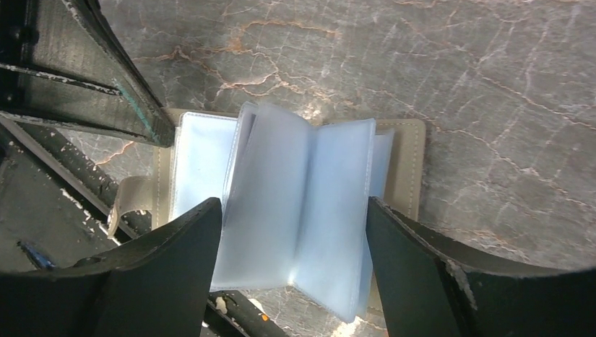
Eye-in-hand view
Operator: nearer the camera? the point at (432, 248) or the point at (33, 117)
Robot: point at (432, 248)
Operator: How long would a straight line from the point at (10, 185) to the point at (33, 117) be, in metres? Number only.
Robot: 0.176
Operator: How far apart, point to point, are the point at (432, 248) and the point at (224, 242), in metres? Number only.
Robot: 0.100
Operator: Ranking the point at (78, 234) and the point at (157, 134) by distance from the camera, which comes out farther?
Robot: point at (78, 234)
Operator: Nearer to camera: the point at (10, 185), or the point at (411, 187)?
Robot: point at (411, 187)
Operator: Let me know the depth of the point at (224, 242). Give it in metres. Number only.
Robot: 0.152
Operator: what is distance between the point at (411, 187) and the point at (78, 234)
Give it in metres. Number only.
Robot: 0.254
